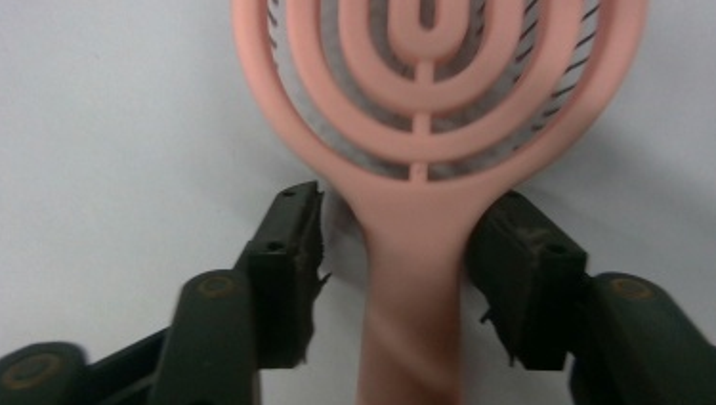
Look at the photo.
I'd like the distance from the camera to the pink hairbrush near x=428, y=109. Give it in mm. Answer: 74 mm
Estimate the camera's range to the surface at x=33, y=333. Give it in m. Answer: 0.119 m
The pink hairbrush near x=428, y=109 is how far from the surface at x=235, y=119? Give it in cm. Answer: 6.0 cm
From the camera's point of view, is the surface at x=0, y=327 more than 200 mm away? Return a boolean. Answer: false
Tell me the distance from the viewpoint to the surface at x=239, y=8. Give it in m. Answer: 0.067 m
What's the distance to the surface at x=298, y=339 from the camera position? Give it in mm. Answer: 72 mm
